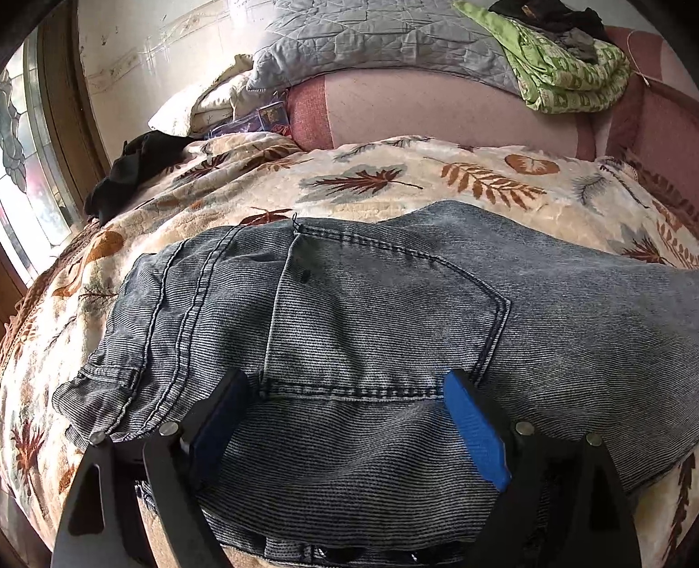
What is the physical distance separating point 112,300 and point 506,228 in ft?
1.236

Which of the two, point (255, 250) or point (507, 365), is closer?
point (507, 365)

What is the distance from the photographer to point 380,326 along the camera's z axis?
0.129 metres

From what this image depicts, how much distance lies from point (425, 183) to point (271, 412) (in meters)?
0.307

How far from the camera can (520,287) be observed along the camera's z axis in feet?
0.470

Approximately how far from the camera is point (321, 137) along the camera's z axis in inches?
21.07

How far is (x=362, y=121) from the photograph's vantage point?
0.507 m

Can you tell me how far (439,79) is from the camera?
45.0 cm

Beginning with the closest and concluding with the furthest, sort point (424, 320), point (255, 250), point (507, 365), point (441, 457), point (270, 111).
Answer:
point (441, 457), point (507, 365), point (424, 320), point (255, 250), point (270, 111)

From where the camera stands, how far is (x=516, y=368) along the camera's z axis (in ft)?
0.356

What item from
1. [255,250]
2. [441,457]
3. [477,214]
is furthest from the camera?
[477,214]

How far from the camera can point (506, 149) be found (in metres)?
0.461

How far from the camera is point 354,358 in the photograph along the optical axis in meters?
0.117

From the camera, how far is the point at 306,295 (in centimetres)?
12.5

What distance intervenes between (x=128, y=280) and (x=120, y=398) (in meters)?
0.109

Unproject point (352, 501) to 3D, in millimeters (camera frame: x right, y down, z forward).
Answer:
(1, 71, 69)

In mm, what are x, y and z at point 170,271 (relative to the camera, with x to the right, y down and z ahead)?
(-114, -9, 148)

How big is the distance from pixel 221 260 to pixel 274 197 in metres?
0.209

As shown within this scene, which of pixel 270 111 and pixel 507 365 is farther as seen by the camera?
pixel 270 111

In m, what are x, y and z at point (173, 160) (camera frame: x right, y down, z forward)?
(-0.446, -0.322, 0.543)

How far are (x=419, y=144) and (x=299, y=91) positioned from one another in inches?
12.00

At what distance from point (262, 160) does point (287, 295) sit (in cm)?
42.9

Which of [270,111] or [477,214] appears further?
[270,111]
